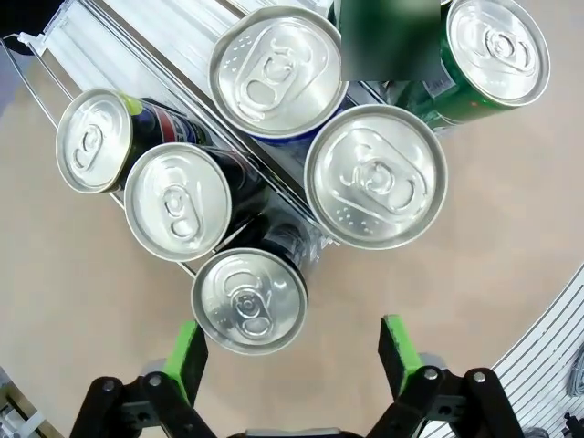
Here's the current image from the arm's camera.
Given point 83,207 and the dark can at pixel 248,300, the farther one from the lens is point 83,207.
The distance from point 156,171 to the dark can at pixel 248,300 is 0.070 metres.
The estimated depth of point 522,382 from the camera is 0.269 metres.
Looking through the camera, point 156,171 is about 0.135 metres away.
